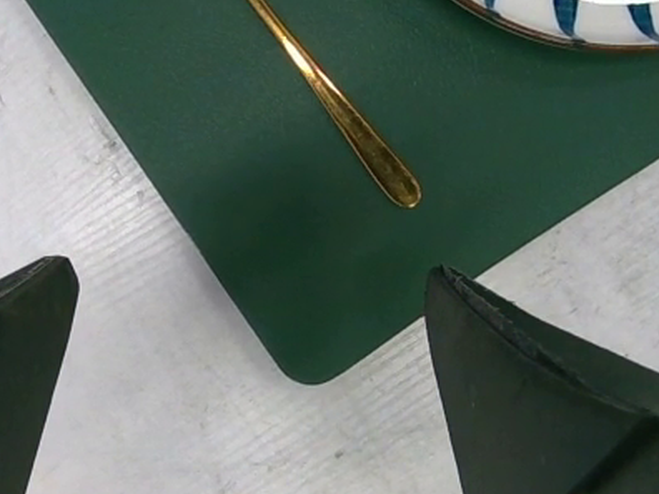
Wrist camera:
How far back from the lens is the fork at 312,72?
23.1 centimetres, roughly.
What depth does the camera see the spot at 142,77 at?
Maybe 22.7 centimetres.
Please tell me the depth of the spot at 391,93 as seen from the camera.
Maybe 23.4 centimetres.
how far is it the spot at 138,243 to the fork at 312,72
My estimate is 8.9 centimetres.
